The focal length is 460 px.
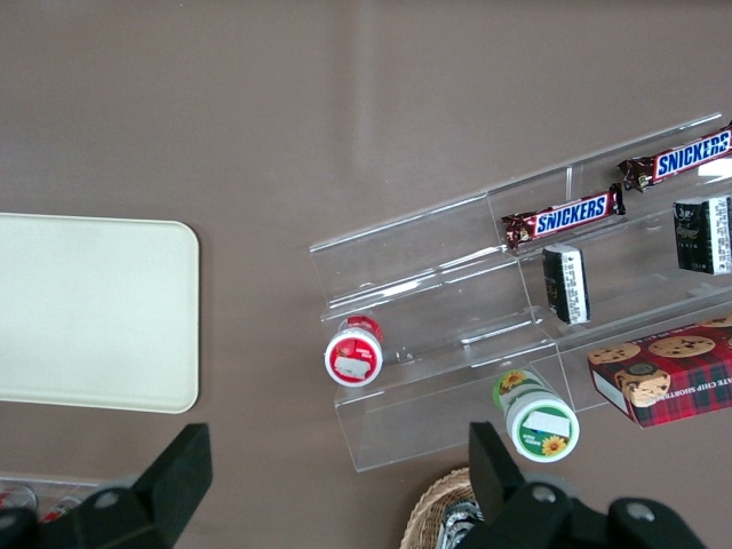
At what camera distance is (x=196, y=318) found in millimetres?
605

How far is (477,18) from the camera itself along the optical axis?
54.3cm

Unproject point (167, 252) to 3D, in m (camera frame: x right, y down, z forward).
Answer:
(-0.270, -0.025, 0.599)

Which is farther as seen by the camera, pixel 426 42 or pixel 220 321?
pixel 220 321

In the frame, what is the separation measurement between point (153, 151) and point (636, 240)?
61.7 cm

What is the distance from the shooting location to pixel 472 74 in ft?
1.809

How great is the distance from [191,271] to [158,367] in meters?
0.141

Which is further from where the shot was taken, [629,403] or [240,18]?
[240,18]

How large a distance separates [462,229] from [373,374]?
0.791ft

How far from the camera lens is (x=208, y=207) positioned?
589 millimetres

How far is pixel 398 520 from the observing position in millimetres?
626

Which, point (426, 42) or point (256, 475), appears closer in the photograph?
point (426, 42)

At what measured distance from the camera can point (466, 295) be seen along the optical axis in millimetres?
583

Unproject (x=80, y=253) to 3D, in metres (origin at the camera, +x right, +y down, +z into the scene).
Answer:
(-0.390, -0.024, 0.610)

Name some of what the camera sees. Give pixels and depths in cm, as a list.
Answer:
- tray [92,308]: 61.8 cm

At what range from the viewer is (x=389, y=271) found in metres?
0.582

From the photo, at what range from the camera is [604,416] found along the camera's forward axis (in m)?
0.589

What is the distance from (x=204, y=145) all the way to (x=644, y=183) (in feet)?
1.715
